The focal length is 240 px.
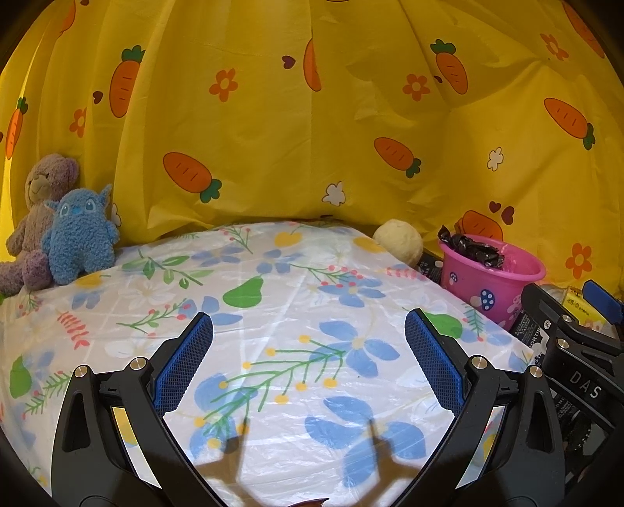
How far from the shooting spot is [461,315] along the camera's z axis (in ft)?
0.999

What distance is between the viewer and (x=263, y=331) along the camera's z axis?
277mm

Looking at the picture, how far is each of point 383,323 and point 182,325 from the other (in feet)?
0.880

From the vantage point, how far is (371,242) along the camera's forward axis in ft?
1.759

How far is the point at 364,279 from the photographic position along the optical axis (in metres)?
0.403

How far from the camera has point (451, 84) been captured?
1.515ft

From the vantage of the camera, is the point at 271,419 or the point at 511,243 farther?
the point at 511,243

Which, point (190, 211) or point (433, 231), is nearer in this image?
point (190, 211)

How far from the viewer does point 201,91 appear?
0.424 m

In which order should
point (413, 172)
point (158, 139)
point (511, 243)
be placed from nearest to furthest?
point (158, 139) → point (511, 243) → point (413, 172)

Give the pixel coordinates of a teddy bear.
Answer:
(37, 210)

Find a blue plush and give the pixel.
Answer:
(79, 238)

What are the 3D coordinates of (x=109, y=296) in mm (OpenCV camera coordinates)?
(-339, 81, 292)

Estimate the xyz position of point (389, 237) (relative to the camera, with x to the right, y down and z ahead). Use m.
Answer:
(0.201, -0.029, 0.573)

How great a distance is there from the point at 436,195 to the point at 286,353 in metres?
0.663

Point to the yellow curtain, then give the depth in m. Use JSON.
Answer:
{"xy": [312, 116], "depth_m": 0.433}

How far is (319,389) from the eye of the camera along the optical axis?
20.2 centimetres

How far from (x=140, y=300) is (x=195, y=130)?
0.392m

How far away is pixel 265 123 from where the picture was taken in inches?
17.49

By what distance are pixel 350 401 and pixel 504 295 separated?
296mm
